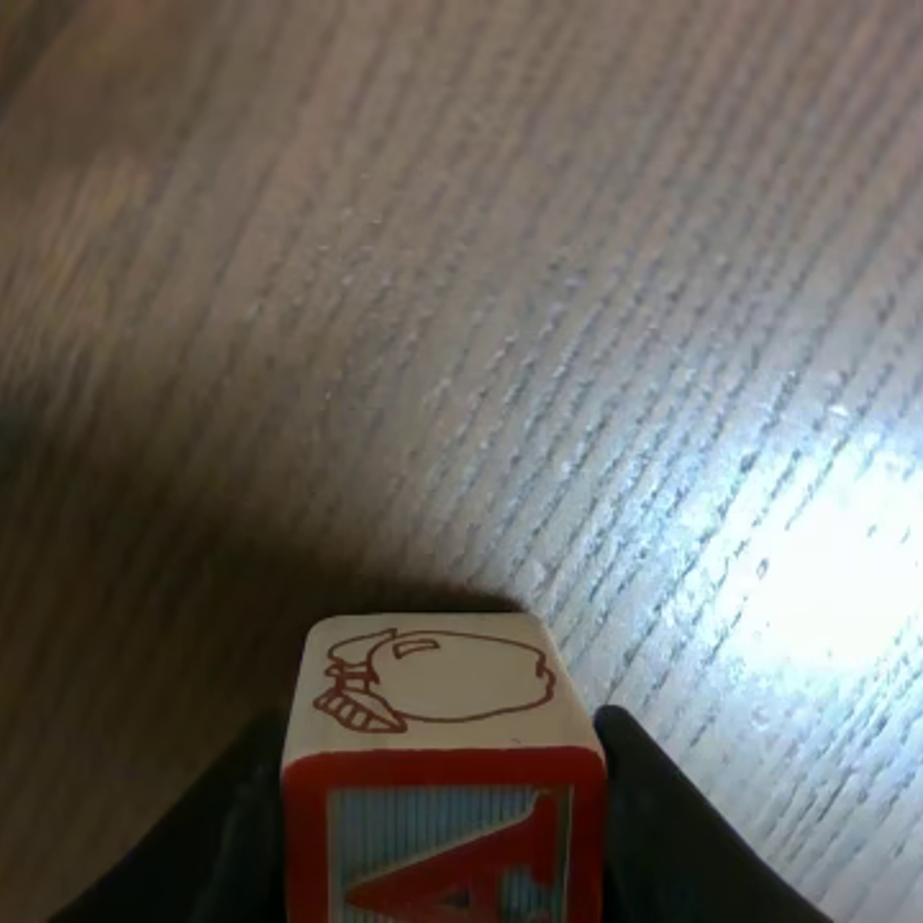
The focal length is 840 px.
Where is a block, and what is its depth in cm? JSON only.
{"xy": [442, 760], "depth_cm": 7.3}
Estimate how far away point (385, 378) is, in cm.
10.2
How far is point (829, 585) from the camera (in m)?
0.110
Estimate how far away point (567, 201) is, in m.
0.100
